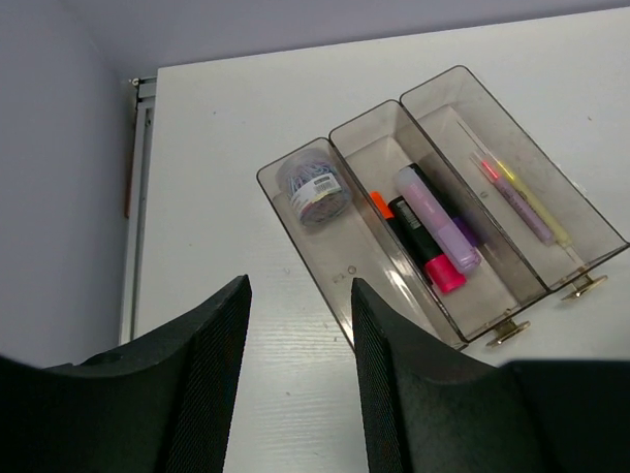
What's the 3D distance the metal rail at (138, 172) to pixel (277, 349)?
[A] 27cm
[B] 8cm
[C] 4cm
[D] 14cm
A
Give me the depth of the metal rail at (138, 172).
[A] 34cm
[B] 24cm
[C] 48cm
[D] 67cm
C
Depth of pixel (278, 137) from the viewer?
[A] 13cm
[B] 46cm
[C] 25cm
B
